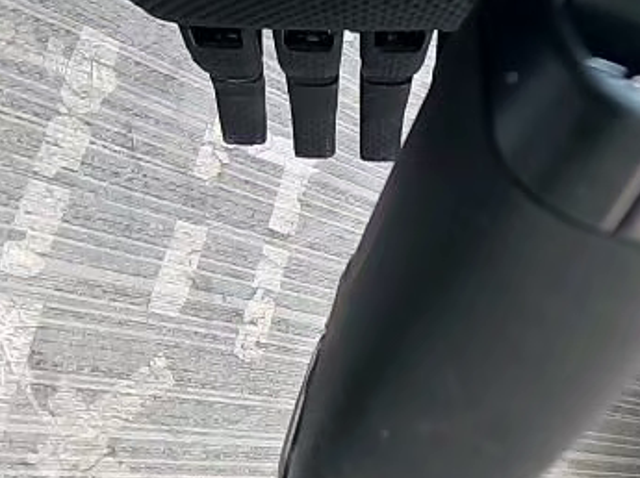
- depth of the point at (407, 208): 6.2 cm.
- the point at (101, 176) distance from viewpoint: 60.5 cm.
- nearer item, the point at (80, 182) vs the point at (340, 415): The point at (340, 415).
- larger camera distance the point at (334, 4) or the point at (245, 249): The point at (245, 249).
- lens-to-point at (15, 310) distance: 57.1 cm.
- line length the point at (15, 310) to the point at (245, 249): 25.4 cm.
